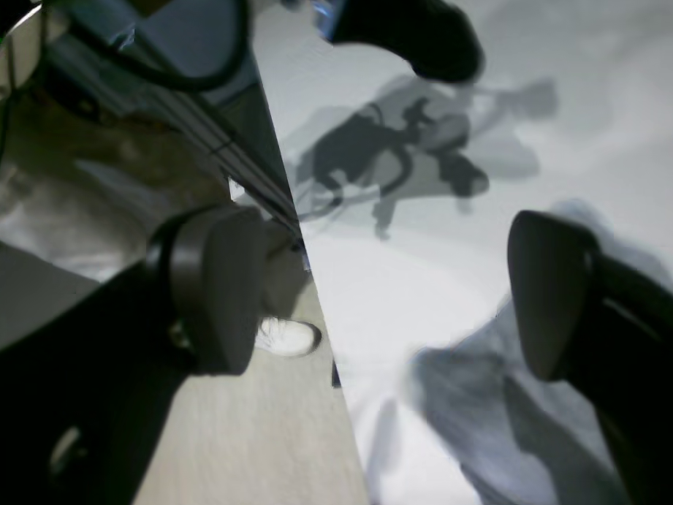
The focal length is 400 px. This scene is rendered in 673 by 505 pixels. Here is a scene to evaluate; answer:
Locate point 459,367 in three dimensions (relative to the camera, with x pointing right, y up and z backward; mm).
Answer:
(90, -84, -282)

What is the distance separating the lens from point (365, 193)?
1.312 feet

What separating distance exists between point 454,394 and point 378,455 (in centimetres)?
7.0

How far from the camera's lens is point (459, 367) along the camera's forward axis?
0.283 metres

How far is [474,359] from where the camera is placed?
28.1cm

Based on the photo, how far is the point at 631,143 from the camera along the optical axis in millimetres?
296

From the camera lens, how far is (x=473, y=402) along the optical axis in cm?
26.8

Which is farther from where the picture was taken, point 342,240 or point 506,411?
point 342,240

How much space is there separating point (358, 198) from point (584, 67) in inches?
9.53

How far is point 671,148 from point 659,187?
0.118 feet

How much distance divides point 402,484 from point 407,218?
8.37 inches

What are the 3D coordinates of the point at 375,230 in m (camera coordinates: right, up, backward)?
(0.038, 0.020, -0.374)

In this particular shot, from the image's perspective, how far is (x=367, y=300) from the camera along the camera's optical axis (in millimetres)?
345

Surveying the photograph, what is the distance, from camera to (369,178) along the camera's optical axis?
15.96 inches

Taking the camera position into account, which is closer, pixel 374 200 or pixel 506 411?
pixel 506 411

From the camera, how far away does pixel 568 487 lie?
225mm

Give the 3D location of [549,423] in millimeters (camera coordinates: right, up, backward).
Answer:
(137, -110, -242)

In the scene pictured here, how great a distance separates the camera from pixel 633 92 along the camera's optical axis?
0.312 meters

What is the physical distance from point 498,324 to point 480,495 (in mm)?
113

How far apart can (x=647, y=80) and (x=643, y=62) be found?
0.020 m
